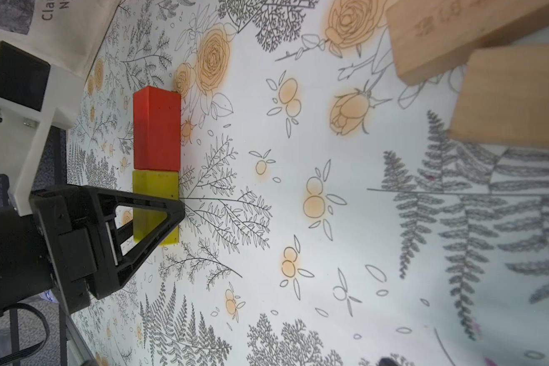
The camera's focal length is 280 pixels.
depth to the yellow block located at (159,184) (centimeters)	23.0
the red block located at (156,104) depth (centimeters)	22.0
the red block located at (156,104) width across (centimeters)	3.7
